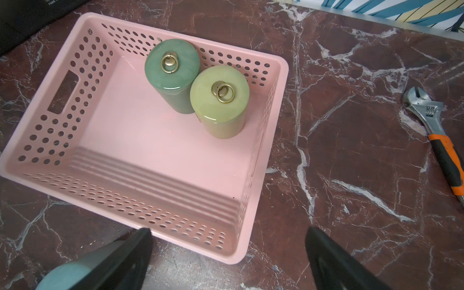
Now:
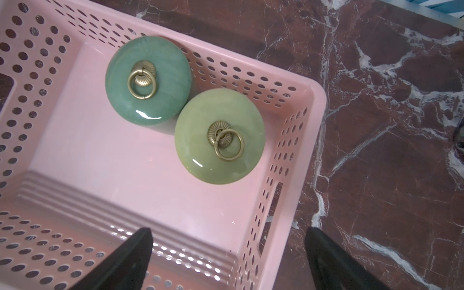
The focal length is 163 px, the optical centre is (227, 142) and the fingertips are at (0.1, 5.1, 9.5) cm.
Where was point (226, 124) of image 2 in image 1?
[223, 82]
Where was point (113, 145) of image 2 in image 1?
[142, 124]
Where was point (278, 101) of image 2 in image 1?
[261, 79]
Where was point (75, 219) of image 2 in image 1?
[111, 180]
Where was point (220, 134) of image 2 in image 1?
[219, 87]
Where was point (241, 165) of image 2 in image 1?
[234, 106]
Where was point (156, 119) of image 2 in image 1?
[178, 88]
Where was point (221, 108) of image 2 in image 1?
[220, 74]
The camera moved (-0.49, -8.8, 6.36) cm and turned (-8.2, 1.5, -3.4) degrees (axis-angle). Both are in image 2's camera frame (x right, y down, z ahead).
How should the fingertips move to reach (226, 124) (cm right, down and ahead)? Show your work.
Match in image 1: (223, 82)
Lens distortion: small
Without the rotation = (223, 82) rotated by (8.2, -1.5, 3.4) degrees = (223, 54)
Shift in y = 54 - 124 = -70 px
Pixels from centre = 54 - 142 = -88 px
Depth = (focal length · move down - pixels from centre · move ahead) / shift = (163 · (-8.8) - (-88) · 6.36) / (-70) = (-1434.4 - (-559.68)) / (-70) = -874.72 / (-70) = 12.5 cm
Right of the camera = (x - centre x) · depth / focal length = (226 - 227) · 12.5 / 163 = -0.1 cm
Down from the camera = (y - centre y) · depth / focal length = (124 - 142) · 12.5 / 163 = -1.4 cm
Offset = (right, down, depth) - fingertips = (-0.1, -1.4, 12.5) - (0.1, 5.1, 9.5) = (-0.2, -6.5, 3.0) cm
Would closing now pinch that exact spot? no
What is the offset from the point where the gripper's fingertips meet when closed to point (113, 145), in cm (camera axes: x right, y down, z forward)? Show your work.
Match in image 1: (142, 124)
Lens distortion: small
Without the rotation = (142, 124) rotated by (8.2, -1.5, 3.4) degrees = (136, 94)
Shift in y = 94 - 145 = -51 px
Pixels from centre = 94 - 142 = -48 px
Depth = (focal length · move down - pixels from centre · move ahead) / shift = (163 · (-8.8) - (-48) · 6.36) / (-51) = (-1434.4 - (-305.28)) / (-51) = -1129.12 / (-51) = 22.1 cm
Right of the camera = (x - centre x) · depth / focal length = (113 - 227) · 22.1 / 163 = -15.5 cm
Down from the camera = (y - centre y) · depth / focal length = (145 - 142) · 22.1 / 163 = 0.4 cm
Offset = (right, down, depth) - fingertips = (-15.5, 0.4, 22.1) - (0.1, 5.1, 9.5) = (-15.6, -4.7, 12.6) cm
Would closing now pinch that exact spot? no
